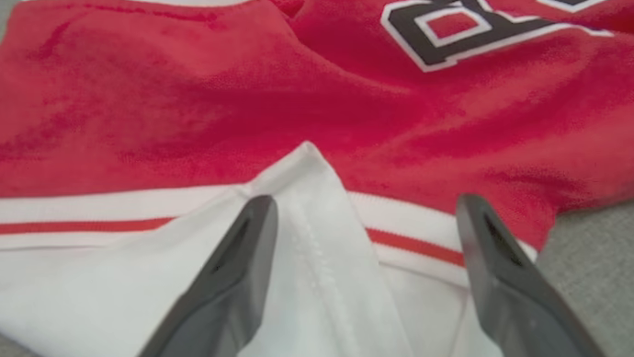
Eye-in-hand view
measured depth of the white fabric at pixel column 305, row 339 (inches): 4.3
the spot at pixel column 118, row 276 range from camera (inches): 5.0
measured distance the spot at pixel column 118, row 276 to the spot at pixel column 38, row 304 (inches): 0.8
3D dist the white fabric at pixel column 305, row 339 to the spot at pixel column 210, row 192 (inches): 2.1
proximity winner the spot at pixel column 92, row 166 vs the spot at pixel column 280, row 268: spot at pixel column 280, row 268
lens-to-spot at pixel column 38, row 304 distance (inches): 4.9
line length the spot at pixel column 92, row 166 to the spot at pixel column 277, row 67 (inches): 2.5
farther of the spot at pixel column 405, row 261 and the spot at pixel column 210, row 192: spot at pixel column 210, row 192
